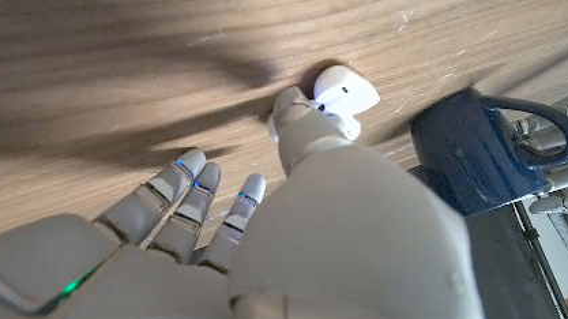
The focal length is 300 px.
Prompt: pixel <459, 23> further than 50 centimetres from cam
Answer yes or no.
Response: No

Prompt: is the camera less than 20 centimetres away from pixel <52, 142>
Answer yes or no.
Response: Yes

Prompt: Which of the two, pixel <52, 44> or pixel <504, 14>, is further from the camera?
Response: pixel <504, 14>

